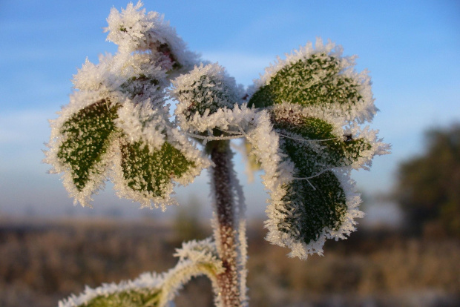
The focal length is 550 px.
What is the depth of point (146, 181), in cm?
10.0
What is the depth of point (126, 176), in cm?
10.0
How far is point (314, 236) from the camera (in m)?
0.105
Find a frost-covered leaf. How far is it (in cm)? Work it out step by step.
Position in the image: (312, 145)
Edges: (305, 258), (318, 40)
Size in pixels = sqrt((318 - 305)**2 + (258 - 40)**2) = 218 px
Actual size ~ 4.3 cm
Distance from the camera = focal length * actual size / size in pixels = 550 * 4.3 / 218 = 10.8 cm
